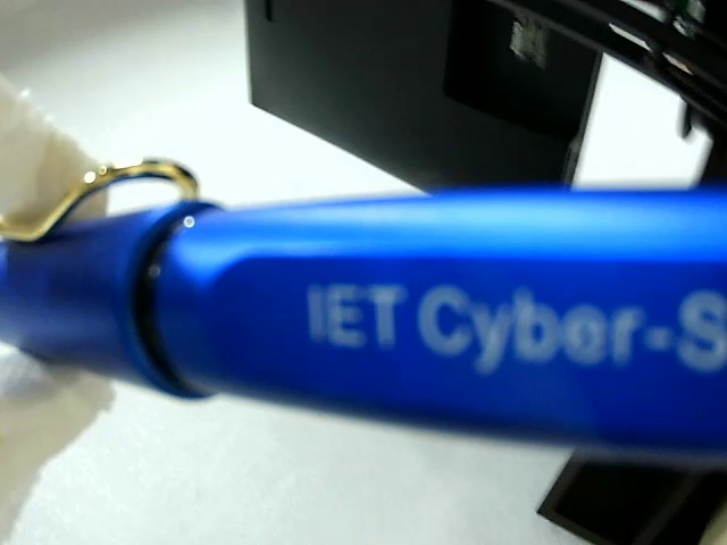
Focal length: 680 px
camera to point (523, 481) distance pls 41.3 centimeters
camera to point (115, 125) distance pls 60.3 centimeters
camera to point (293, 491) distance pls 38.7 centimeters
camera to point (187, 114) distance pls 62.5 centimeters
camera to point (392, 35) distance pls 42.2 centimeters
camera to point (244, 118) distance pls 62.8 centimeters
